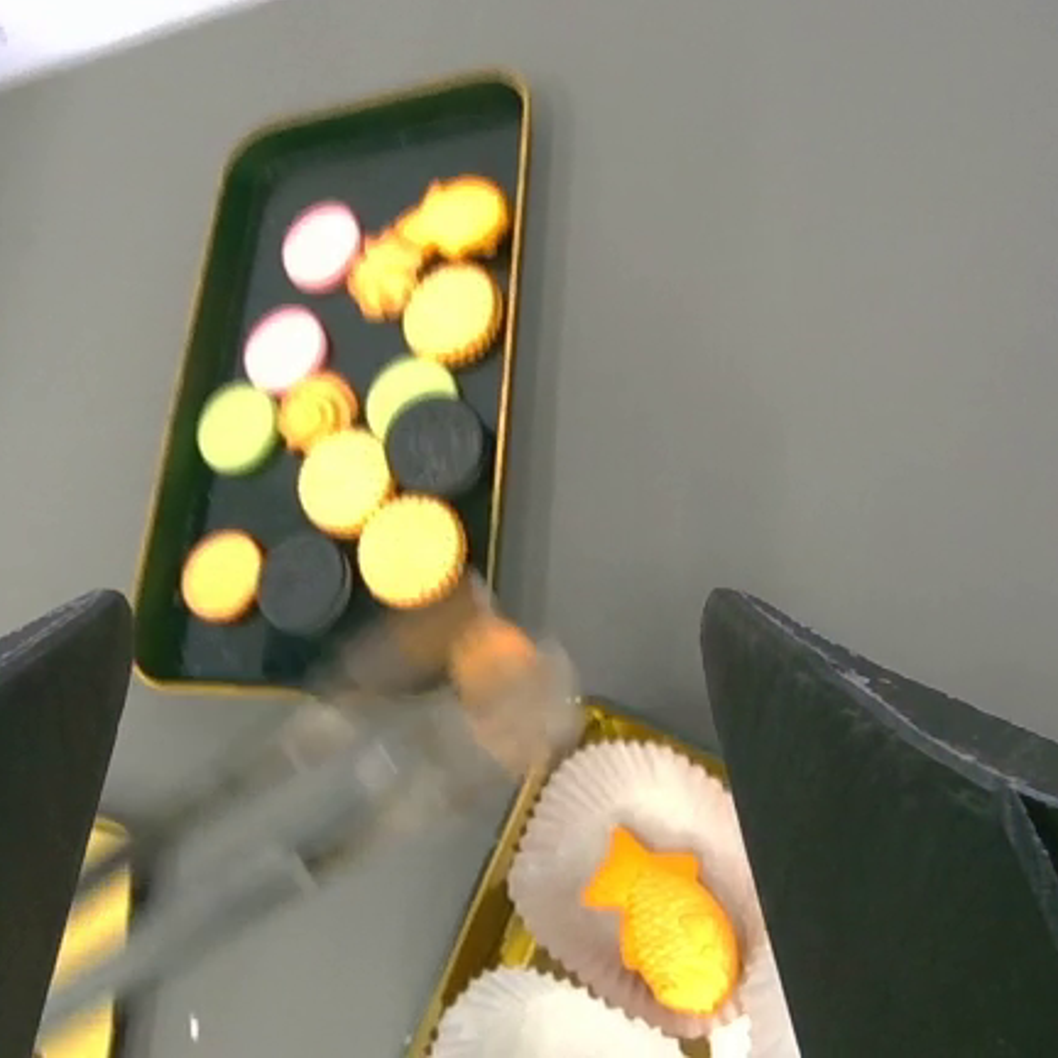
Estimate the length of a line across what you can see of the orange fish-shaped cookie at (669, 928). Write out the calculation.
Real span ≈ 6.1 cm
Endpoints: (612, 838), (719, 1008)
Apparent span = √((719 − 612)² + (1008 − 838)²) = 201 px
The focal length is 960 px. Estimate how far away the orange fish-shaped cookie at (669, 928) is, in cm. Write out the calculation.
Depth = focal length × real span / apparent span = 960 × 6.1 / 201 = 29.1 cm
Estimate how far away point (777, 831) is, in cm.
11.8
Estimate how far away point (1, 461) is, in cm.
56.0
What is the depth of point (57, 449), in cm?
54.3
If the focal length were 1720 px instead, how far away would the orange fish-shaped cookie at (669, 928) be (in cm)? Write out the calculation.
Depth = focal length × real span / apparent span = 1720 × 6.1 / 201 = 52.2 cm
